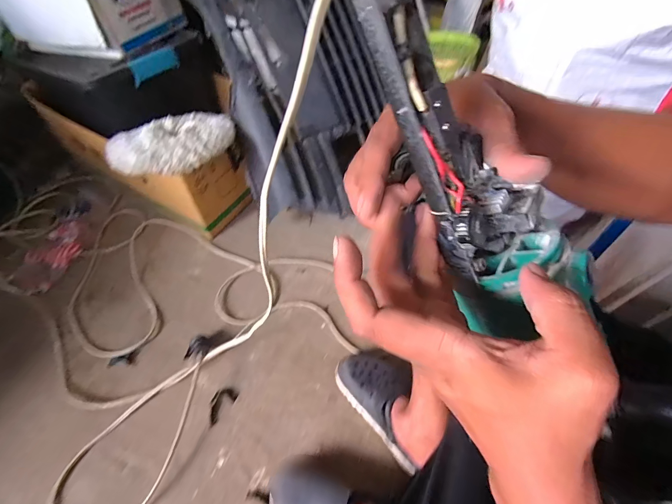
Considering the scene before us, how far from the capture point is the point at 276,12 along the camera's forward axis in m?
0.700

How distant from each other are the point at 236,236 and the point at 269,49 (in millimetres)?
416

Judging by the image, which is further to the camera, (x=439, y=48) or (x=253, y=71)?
(x=439, y=48)

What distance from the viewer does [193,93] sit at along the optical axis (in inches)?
30.93

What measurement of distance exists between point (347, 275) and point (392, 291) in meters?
0.036

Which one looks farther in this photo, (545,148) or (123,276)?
(123,276)

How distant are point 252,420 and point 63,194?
2.519 feet

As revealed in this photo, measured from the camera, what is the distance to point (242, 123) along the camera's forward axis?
2.420 ft

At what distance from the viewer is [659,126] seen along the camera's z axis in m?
0.275

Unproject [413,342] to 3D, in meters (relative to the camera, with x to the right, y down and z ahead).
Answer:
(0.037, 0.043, 0.164)

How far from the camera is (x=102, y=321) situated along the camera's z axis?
72.1 centimetres

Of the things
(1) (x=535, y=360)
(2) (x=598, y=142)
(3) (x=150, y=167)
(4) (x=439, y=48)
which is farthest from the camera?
(4) (x=439, y=48)

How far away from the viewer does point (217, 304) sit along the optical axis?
0.763m

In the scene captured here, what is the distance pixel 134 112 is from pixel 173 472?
2.286 feet

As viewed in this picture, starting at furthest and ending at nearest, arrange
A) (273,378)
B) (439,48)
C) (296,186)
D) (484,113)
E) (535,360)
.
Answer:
1. (439,48)
2. (296,186)
3. (273,378)
4. (484,113)
5. (535,360)

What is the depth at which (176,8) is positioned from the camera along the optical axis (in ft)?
2.568

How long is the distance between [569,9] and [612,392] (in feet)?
1.671

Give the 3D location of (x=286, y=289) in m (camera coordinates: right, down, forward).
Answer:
(-0.114, 0.088, 0.800)

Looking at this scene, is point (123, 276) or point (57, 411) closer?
point (57, 411)

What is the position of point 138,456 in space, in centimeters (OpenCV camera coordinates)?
(-34.3, 35.6, 59.9)

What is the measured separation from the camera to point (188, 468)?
59.9 centimetres

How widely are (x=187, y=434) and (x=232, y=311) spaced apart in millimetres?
244

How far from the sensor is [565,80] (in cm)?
46.1
